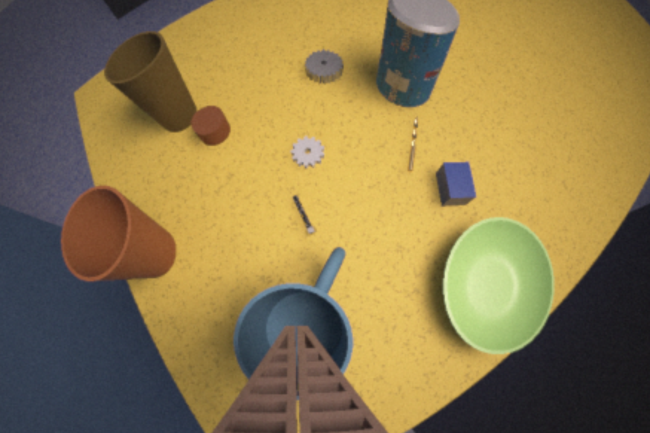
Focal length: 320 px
Left or right: which way must the jaws travel to line up with the gear @ (308, 156)?

right

Where does the drill bit sit, left or right, with respect to the gripper?

right

Which way and how far, horizontally and vertically, to line the fingers up with the cylinder @ (210, 125), in meters? Roughly is fine.

left: 0.09 and up: 0.08

